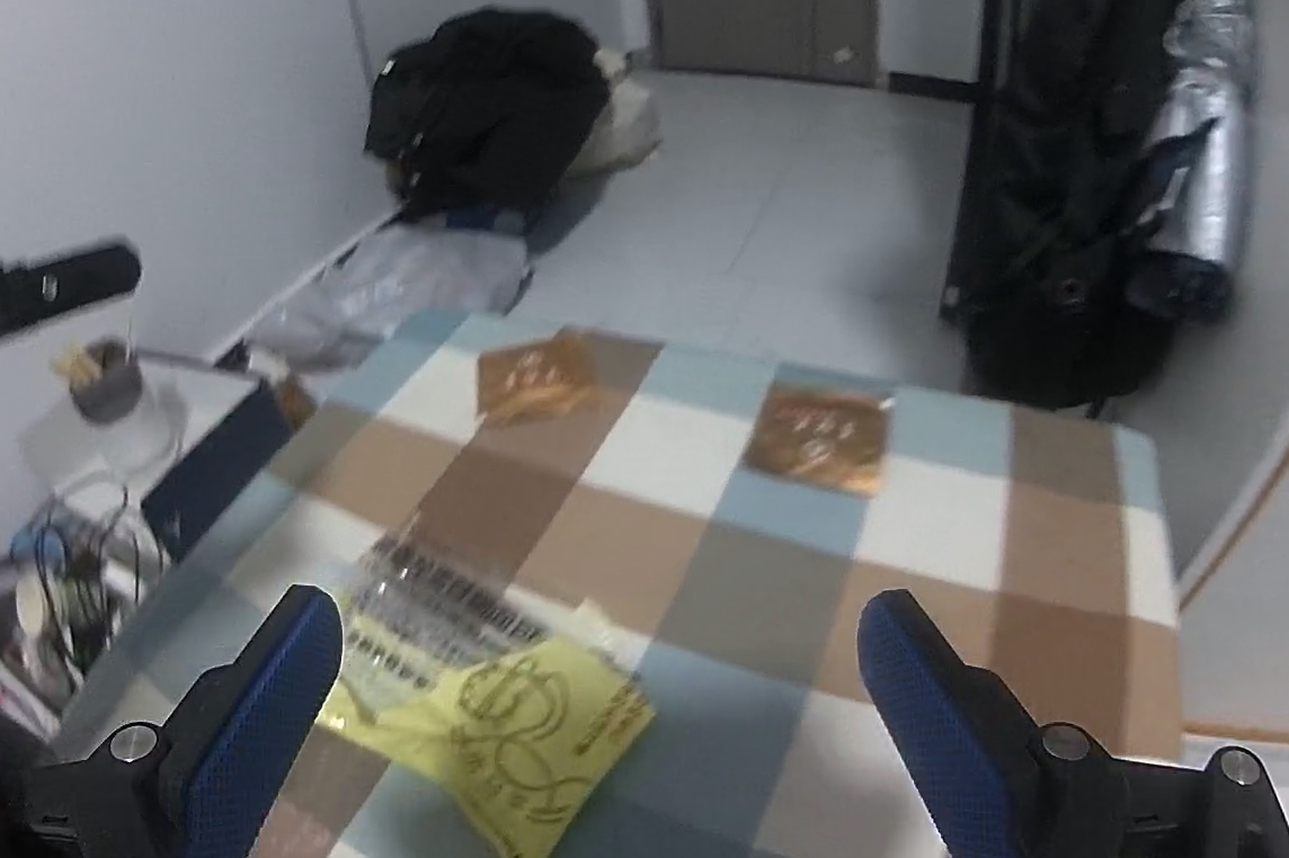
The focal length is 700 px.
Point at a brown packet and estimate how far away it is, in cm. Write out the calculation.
Location: (812, 436)
Edges: (755, 424), (884, 449)
Apparent size = √((884 - 755)² + (449 - 424)²) = 131 px
Real size ≈ 6.1 cm
Depth = focal length · real size / apparent size = 700 · 6.1 / 131 = 32.6 cm
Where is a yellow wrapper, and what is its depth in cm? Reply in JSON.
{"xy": [518, 735], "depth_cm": 19.8}
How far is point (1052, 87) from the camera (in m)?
0.34
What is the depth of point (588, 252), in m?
1.31
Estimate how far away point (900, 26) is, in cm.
191.4
